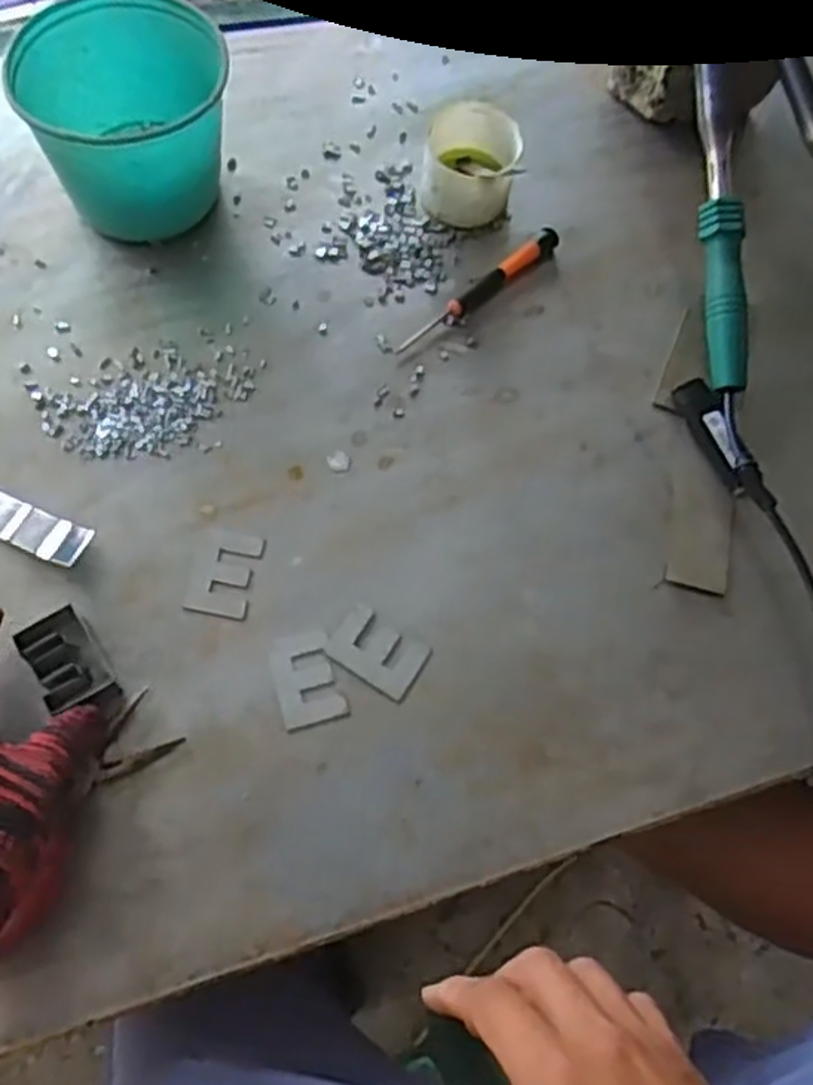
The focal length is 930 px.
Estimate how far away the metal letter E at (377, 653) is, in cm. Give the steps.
Endpoints: (339, 625), (417, 678)
Actual size ≈ 5.5 cm
Size in pixels = √((417 - 339)² + (678 - 625)²) = 94 px
Depth = focal length × actual size / size in pixels = 930 × 5.5 / 94 = 54.4 cm
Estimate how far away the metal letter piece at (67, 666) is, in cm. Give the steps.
Endpoints: (60, 608), (109, 705)
Actual size ≈ 6.2 cm
Size in pixels = √((109 - 60)² + (705 - 608)²) = 109 px
Depth = focal length × actual size / size in pixels = 930 × 6.2 / 109 = 52.9 cm
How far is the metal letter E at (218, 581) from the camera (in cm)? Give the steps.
Endpoints: (237, 532), (213, 616)
Actual size ≈ 5.3 cm
Size in pixels = √((237 - 213)² + (616 - 532)²) = 87 px
Depth = focal length × actual size / size in pixels = 930 × 5.3 / 87 = 56.7 cm
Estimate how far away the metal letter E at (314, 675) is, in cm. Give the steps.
Endpoints: (291, 635), (319, 724)
Actual size ≈ 5.4 cm
Size in pixels = √((319 - 291)² + (724 - 635)²) = 93 px
Depth = focal length × actual size / size in pixels = 930 × 5.4 / 93 = 54.0 cm
